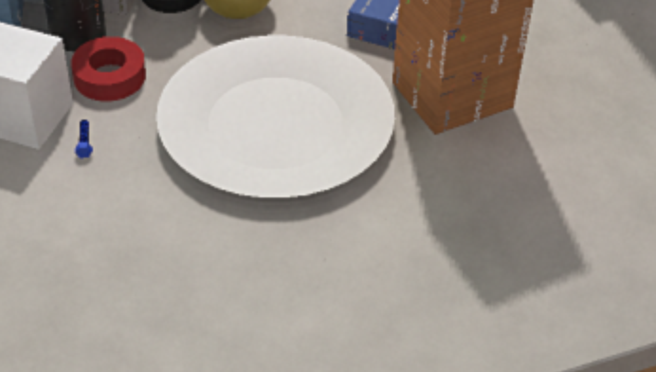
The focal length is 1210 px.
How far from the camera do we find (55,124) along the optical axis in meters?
0.994

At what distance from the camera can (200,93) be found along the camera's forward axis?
3.328 ft

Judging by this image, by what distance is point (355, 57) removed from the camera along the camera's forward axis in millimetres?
1042

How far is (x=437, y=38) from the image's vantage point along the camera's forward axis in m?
0.942

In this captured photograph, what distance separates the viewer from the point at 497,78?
38.92 inches

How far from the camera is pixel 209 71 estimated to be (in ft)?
3.384
